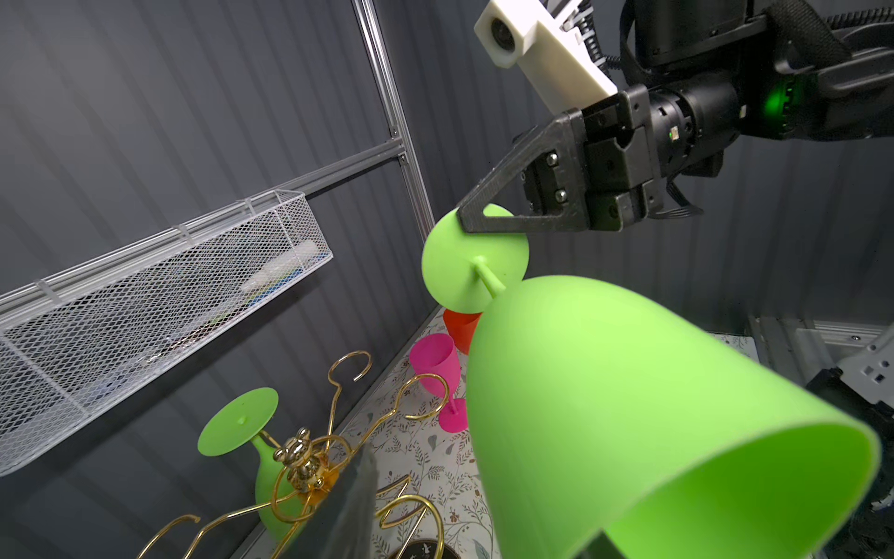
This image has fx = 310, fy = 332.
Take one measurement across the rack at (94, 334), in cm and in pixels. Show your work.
Physical size ≈ 16.3 cm
Opposite edges: (100, 257), (173, 366)
Size in pixels = √((173 - 100)² + (366 - 257)²) = 131 px
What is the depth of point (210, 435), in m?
0.307
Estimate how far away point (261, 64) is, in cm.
54.0
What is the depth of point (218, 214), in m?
0.478
